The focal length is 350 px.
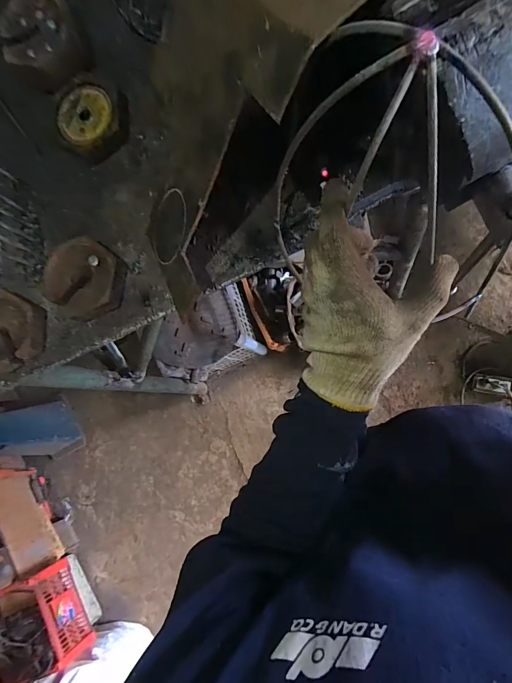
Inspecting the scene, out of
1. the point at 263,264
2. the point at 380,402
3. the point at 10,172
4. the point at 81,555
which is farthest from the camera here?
the point at 81,555

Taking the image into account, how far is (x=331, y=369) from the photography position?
0.289 m

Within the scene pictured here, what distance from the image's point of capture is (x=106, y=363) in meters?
0.957

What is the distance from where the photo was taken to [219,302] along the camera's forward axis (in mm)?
1273

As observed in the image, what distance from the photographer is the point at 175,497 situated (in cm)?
138.4

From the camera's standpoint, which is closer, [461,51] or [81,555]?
[461,51]

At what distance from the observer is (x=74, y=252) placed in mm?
513

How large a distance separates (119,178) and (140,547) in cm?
141.7

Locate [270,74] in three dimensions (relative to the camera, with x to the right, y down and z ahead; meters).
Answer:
(0.016, -0.199, 0.301)

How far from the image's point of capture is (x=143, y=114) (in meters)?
0.555

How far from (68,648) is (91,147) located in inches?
59.13

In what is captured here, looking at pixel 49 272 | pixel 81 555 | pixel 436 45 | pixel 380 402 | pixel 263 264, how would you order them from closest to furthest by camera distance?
pixel 436 45
pixel 263 264
pixel 49 272
pixel 380 402
pixel 81 555

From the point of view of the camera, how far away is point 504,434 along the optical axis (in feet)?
0.865

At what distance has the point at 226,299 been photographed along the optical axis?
1.274m

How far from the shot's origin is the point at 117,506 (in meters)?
1.481

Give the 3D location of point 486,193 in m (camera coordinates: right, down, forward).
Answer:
(0.193, -0.118, 0.285)

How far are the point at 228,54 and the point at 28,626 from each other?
1676 millimetres

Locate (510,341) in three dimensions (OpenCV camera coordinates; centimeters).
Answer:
(87.7, 0.8, 110.5)

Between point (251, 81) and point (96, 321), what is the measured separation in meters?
0.345

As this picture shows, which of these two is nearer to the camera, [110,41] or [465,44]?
[465,44]

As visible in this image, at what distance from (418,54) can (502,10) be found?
0.165 ft

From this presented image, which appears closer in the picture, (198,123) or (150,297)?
(198,123)

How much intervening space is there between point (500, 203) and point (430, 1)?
0.460ft
